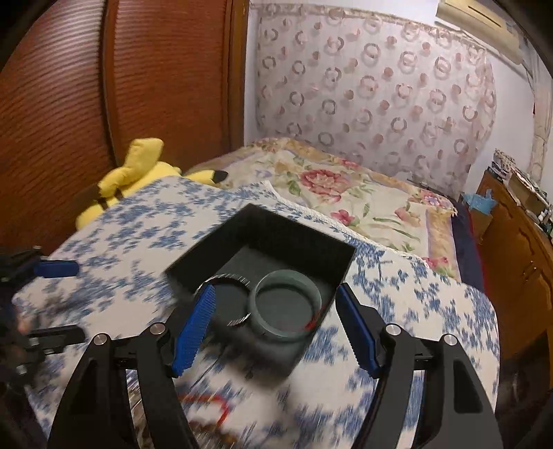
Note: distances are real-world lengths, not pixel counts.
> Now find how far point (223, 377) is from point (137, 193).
37.8 centimeters
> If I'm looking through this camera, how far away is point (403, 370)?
4.9 centimeters
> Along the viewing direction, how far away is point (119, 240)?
26.0 centimeters
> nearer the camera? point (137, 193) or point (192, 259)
point (192, 259)
